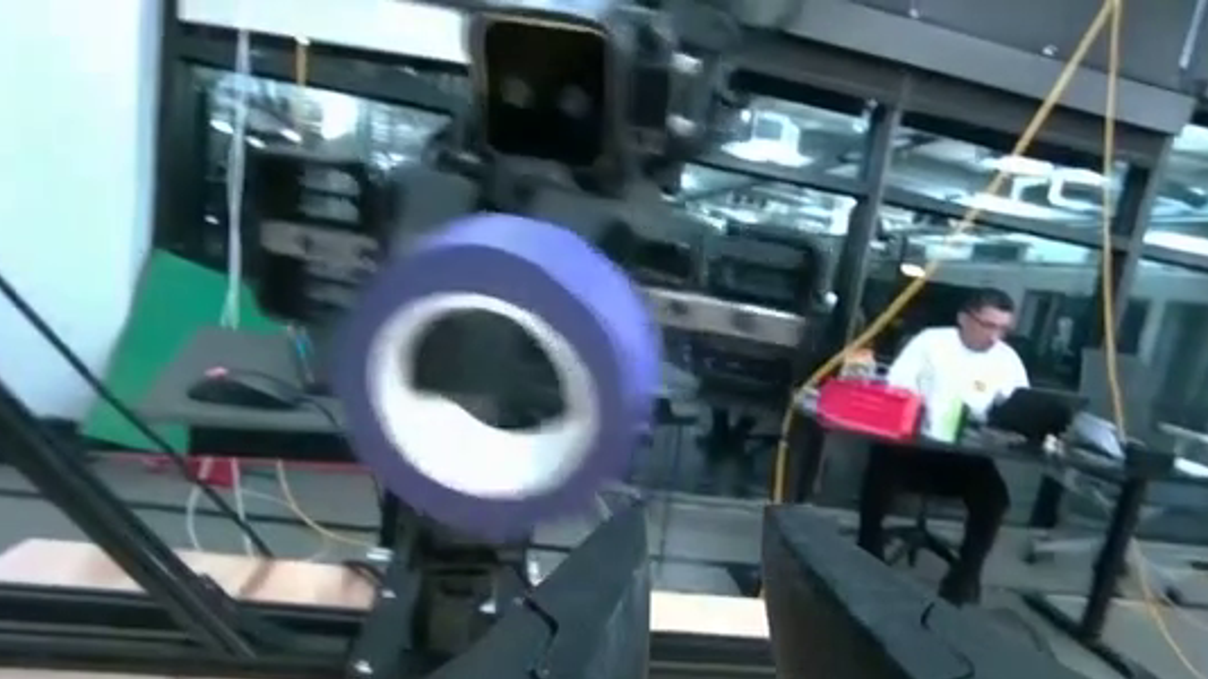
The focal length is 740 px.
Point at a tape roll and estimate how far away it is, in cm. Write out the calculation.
Pixel: (492, 478)
Opposite edges: (382, 484), (617, 265)
Apparent size = sqrt((617 - 382)**2 + (484 - 265)**2) = 321 px
Physical size ~ 6.4 cm
Depth = focal length * physical size / apparent size = 740 * 6.4 / 321 = 14.8 cm
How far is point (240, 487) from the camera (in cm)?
290.7
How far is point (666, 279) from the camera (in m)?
0.218
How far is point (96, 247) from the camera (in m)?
3.086
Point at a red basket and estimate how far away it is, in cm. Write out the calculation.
Pixel: (869, 408)
Opposite edges: (817, 399), (918, 416)
Apparent size = sqrt((918 - 817)**2 + (416 - 399)**2) = 102 px
Physical size ~ 29.5 cm
Depth = focal length * physical size / apparent size = 740 * 29.5 / 102 = 214.0 cm
